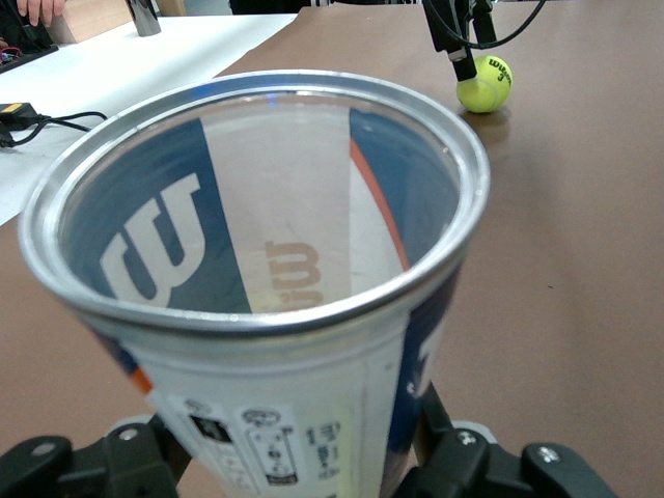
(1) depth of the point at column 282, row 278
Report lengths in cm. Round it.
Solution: 17 centimeters.
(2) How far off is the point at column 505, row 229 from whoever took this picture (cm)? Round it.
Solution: 36 centimeters.
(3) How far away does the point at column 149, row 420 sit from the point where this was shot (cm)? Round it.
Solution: 12 centimeters.
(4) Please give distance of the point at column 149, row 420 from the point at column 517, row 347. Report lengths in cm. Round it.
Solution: 24 centimeters.
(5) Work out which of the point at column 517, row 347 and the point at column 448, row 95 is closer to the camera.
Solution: The point at column 517, row 347.
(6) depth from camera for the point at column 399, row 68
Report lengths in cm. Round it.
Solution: 69 centimeters.
